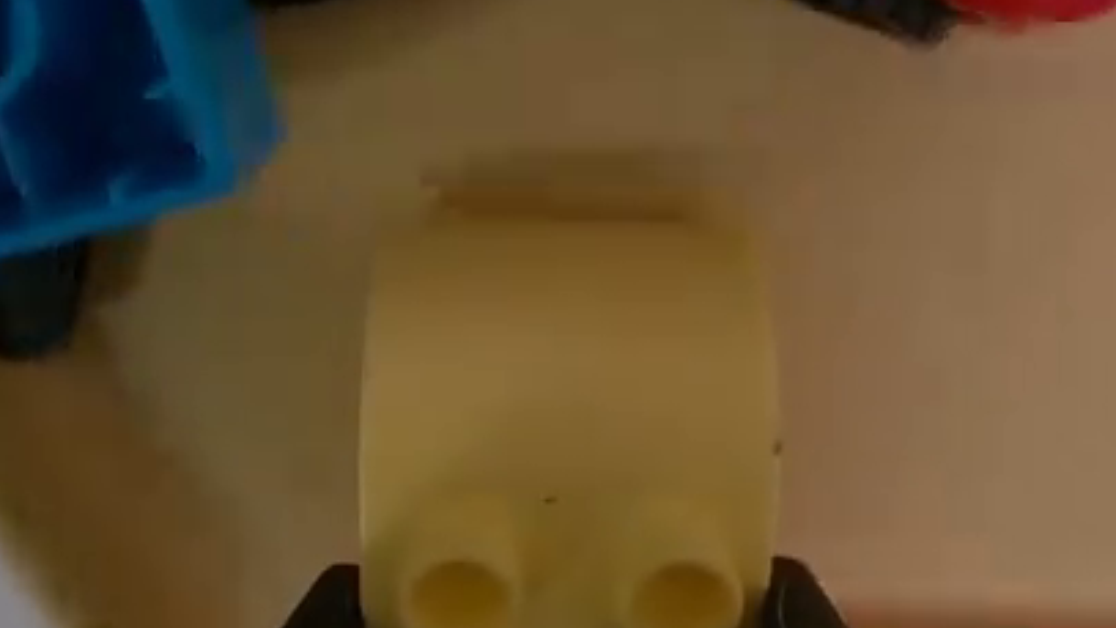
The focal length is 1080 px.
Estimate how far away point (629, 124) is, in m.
0.098
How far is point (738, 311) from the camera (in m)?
0.084
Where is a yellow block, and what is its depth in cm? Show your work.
Pixel: (571, 368)
Opposite edges: (361, 492), (777, 502)
Apparent size = √((777 - 361)² + (502 - 492)²) = 416 px
True size ≈ 3.1 cm
Depth = focal length × true size / apparent size = 1080 × 3.1 / 416 = 8.0 cm
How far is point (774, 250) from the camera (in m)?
0.102
